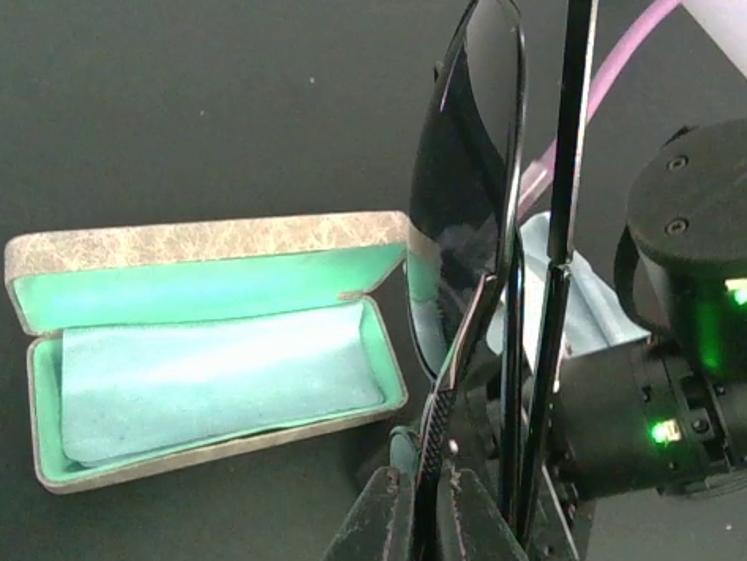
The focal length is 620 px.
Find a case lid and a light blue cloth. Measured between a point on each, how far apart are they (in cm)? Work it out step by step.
Case lid: at (255, 266), depth ≈ 25.8 cm
Light blue cloth: at (146, 387), depth ≈ 28.1 cm
Gap in the image plane ≈ 7.8 cm
Depth gap = 28.1 - 25.8 = 2.3 cm
Total distance = sqrt(gap in the image plane^2 + depth gap^2) = sqrt(7.8^2 + 2.3^2) = 8.1 cm
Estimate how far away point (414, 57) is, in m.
0.486
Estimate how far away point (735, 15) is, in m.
0.753
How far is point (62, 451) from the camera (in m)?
0.253
